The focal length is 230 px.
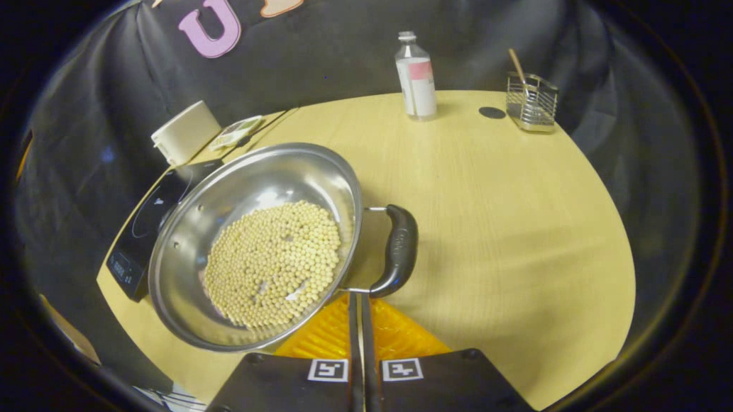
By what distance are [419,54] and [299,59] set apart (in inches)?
13.86

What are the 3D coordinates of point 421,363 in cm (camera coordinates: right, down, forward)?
(2.1, 6.5, 6.3)

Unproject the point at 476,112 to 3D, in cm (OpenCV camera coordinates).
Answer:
(21.8, -20.7, 37.8)

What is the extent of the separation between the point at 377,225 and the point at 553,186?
240mm

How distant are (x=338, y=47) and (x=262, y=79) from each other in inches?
10.34

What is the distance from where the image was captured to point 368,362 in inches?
2.84

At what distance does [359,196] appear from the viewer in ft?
0.61

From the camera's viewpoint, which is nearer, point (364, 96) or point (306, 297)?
point (306, 297)

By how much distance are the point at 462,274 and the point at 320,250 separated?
0.14 m

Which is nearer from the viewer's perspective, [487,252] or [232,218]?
[487,252]

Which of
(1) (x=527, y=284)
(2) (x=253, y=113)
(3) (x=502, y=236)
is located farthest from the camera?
(2) (x=253, y=113)

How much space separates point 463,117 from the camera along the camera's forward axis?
1.219 ft

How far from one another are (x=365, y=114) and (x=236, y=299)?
0.45 metres

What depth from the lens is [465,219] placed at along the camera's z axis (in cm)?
23.1

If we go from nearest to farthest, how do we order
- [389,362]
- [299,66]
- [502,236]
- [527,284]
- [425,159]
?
1. [389,362]
2. [527,284]
3. [502,236]
4. [425,159]
5. [299,66]

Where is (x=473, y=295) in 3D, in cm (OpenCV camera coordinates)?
(9.7, 9.0, 17.5)

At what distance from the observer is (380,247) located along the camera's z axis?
23.1cm

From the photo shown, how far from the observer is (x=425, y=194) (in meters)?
0.27

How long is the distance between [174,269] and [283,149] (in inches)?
9.63

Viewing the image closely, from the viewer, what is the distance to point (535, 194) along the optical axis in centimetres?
22.7

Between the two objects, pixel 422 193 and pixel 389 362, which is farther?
pixel 422 193

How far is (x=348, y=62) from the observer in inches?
18.10

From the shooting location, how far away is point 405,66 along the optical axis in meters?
0.31
